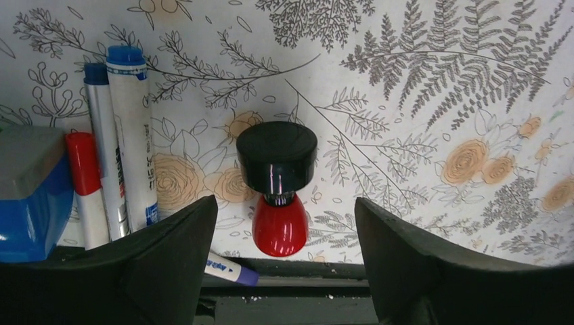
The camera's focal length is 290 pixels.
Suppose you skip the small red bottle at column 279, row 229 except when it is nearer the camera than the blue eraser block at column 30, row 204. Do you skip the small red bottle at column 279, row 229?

yes

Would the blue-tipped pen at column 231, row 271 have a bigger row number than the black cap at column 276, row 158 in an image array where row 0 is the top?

yes

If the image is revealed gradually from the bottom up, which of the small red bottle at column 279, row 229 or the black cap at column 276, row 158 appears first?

the small red bottle

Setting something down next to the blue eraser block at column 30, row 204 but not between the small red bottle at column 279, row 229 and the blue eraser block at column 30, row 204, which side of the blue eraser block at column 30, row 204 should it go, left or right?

left

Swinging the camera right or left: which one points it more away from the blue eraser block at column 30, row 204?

right

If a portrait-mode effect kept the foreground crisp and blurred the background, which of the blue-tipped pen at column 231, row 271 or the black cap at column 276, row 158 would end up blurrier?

the blue-tipped pen

